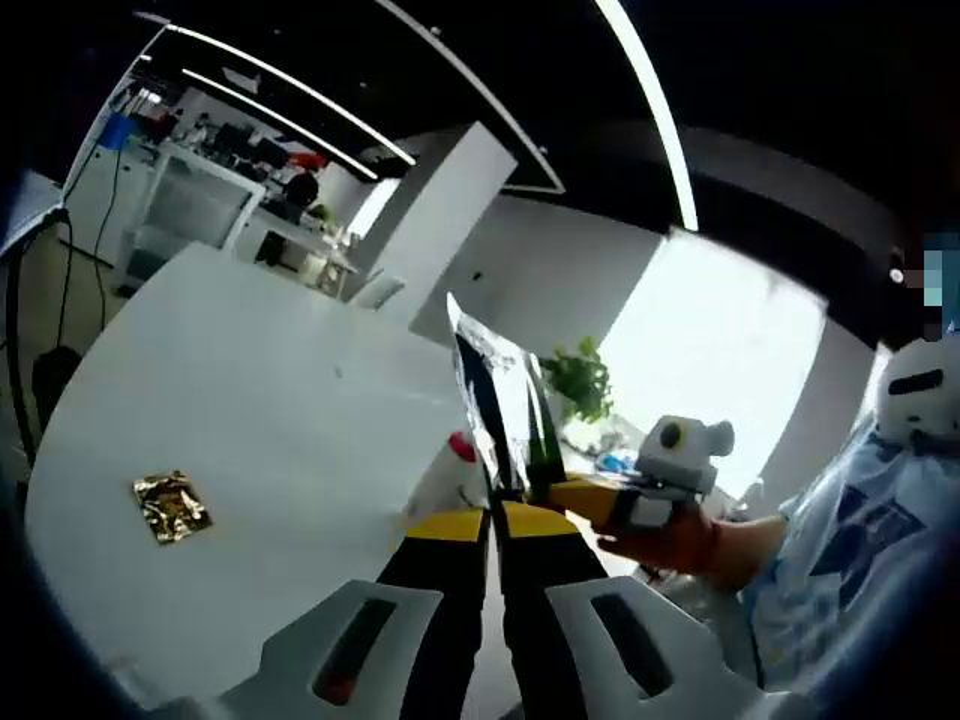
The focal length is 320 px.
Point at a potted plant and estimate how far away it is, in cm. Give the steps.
Pixel: (578, 375)
Edge pixels: (571, 354), (587, 422)
Size in the image = sqrt((587 - 571)^2 + (422 - 354)^2) = 70 px
Physical size: about 28.5 cm
Depth = focal length * physical size / size in the image = 320 * 28.5 / 70 = 130.3 cm
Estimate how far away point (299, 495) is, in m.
0.261
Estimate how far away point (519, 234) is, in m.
3.519
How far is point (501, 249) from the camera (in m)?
3.591
